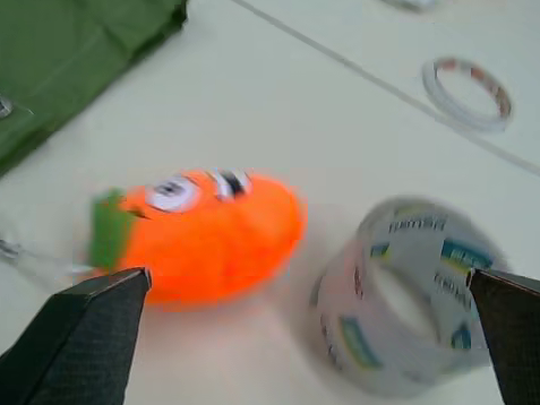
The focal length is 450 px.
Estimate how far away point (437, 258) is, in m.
0.226
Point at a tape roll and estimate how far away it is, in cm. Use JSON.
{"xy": [421, 240], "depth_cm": 22.4}
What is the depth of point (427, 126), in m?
0.345
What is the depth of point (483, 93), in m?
0.398
